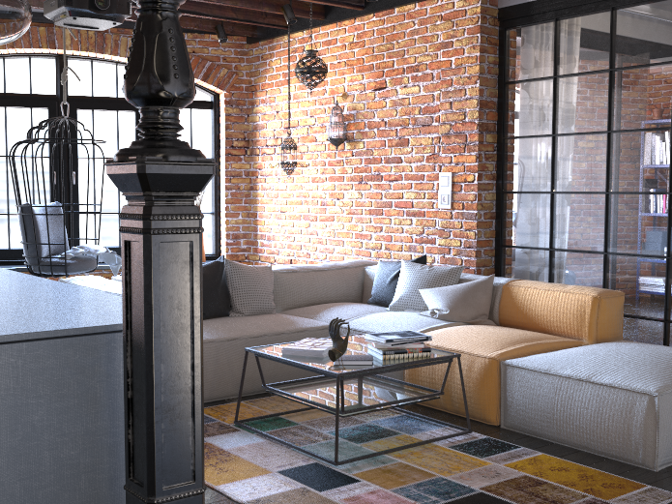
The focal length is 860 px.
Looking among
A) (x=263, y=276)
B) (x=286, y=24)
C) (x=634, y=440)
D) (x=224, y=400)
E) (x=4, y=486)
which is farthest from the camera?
(x=286, y=24)

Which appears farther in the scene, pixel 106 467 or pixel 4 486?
pixel 106 467

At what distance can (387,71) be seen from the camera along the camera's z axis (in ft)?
21.6

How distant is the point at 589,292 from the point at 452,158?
1.65 metres

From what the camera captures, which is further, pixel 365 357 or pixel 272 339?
pixel 272 339

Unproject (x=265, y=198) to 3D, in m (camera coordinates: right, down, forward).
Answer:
(-0.66, -0.50, 8.02)

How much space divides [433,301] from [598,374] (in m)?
1.55

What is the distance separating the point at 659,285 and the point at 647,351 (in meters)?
0.94

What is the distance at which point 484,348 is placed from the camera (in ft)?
14.7

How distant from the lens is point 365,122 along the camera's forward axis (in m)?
6.83

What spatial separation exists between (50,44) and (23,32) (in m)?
4.45

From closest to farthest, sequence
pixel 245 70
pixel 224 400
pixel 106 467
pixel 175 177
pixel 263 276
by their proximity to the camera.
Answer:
pixel 175 177
pixel 106 467
pixel 224 400
pixel 263 276
pixel 245 70

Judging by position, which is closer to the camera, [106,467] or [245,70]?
[106,467]

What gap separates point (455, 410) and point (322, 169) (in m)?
3.24

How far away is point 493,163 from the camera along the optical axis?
19.7 feet

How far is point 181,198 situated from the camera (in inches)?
79.4

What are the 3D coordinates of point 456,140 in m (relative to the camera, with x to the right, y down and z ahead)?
(0.85, -0.78, 6.04)

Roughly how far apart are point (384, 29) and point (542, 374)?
11.3 ft

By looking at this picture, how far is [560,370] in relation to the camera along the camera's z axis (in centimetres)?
407

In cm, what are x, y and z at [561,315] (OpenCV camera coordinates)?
(129, 37, 491)

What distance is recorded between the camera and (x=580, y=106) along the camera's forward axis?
5451mm

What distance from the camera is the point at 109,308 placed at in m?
2.59

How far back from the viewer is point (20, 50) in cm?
752
